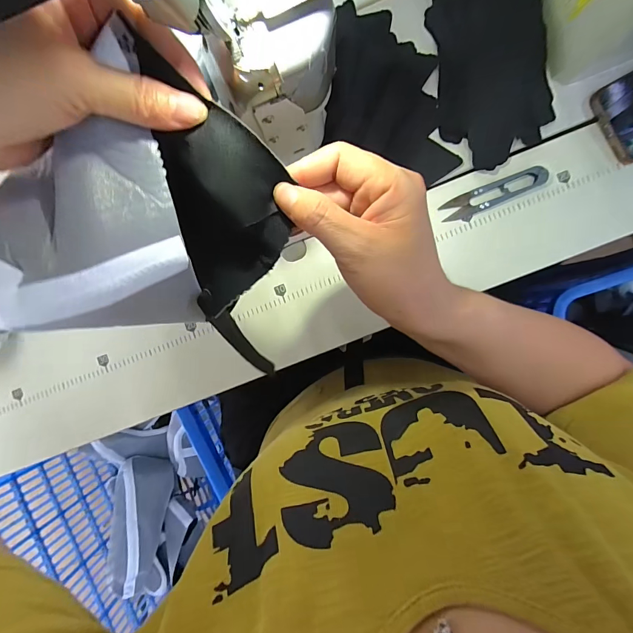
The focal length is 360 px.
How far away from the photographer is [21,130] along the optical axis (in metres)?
0.140

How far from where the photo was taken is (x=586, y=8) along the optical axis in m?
0.264

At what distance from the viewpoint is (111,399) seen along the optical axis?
1.252 feet

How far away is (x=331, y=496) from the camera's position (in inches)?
8.24

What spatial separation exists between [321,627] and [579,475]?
14.5cm

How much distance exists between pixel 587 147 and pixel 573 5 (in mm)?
118

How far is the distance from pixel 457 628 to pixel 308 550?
0.073 meters

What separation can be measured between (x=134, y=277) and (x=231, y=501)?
15.0 centimetres

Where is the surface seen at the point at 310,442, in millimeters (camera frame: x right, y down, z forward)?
(-4, 81, 236)

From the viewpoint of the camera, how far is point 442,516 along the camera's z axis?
18.6 centimetres

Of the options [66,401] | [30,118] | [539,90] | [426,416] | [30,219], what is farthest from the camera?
[66,401]

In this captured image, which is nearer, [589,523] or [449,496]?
[589,523]

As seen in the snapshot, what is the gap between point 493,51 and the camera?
308 millimetres

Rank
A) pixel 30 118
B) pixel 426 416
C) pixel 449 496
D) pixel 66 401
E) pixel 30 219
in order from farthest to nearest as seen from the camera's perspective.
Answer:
1. pixel 66 401
2. pixel 426 416
3. pixel 449 496
4. pixel 30 219
5. pixel 30 118

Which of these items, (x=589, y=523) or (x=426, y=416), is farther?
(x=426, y=416)

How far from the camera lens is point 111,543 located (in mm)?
830

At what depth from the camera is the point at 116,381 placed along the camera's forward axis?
1.252ft

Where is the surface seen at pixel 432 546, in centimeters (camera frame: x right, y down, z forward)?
(5.6, 11.1, 17.8)

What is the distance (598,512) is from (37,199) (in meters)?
0.297

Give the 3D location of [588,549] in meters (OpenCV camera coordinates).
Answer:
(0.116, 0.099, 0.155)

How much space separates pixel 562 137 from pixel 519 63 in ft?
0.263

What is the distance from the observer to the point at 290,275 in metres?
0.363

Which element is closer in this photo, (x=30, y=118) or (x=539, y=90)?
(x=30, y=118)
